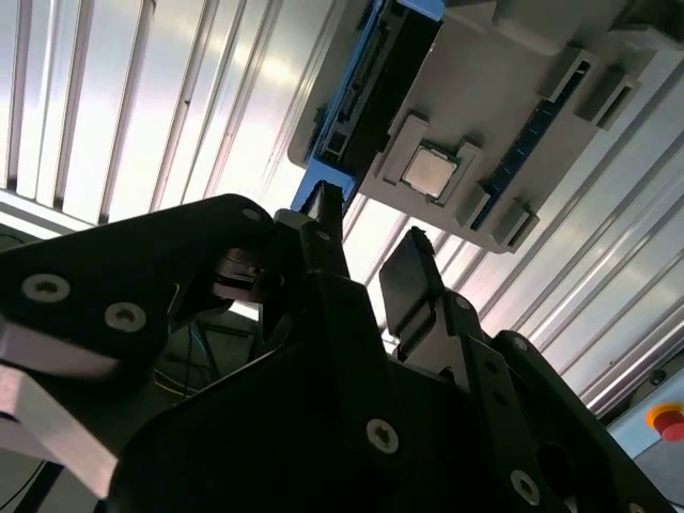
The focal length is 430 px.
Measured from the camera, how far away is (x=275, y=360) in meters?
0.078

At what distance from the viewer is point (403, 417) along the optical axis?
0.225 feet

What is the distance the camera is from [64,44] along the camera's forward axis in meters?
0.308

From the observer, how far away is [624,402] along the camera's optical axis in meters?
0.455

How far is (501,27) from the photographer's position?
171mm

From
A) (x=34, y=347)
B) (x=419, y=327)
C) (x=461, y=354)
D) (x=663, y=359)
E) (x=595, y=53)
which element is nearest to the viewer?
(x=34, y=347)

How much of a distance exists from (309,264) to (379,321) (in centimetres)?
32.5

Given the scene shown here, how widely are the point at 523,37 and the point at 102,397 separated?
18.9 centimetres

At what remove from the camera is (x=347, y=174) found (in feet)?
0.603

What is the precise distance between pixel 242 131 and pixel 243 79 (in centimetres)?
4.0

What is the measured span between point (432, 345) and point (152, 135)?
312 millimetres

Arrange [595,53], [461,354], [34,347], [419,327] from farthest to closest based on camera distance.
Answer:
[595,53]
[419,327]
[461,354]
[34,347]

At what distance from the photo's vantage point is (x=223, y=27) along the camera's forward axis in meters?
0.299

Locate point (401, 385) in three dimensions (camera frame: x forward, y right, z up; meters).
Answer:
(0.086, 0.012, -0.027)

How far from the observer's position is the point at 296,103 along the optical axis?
32.4cm

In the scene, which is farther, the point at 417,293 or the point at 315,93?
the point at 315,93

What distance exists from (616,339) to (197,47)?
466 mm

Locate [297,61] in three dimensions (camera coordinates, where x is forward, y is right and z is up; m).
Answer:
(0.309, -0.031, 0.141)

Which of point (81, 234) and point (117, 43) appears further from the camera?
point (117, 43)

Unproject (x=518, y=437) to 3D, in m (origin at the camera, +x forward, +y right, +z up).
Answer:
(0.077, 0.033, -0.034)

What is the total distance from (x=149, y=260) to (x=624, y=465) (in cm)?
10.4

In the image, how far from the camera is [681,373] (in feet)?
1.311

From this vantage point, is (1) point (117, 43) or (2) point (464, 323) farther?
(1) point (117, 43)
